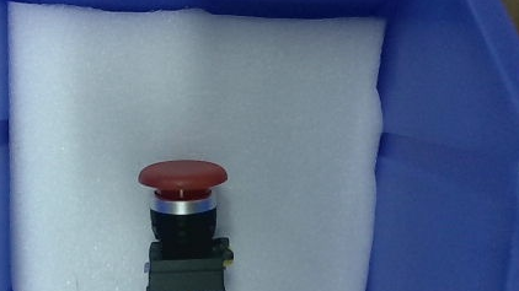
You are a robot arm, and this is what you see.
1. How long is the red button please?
0.037 m
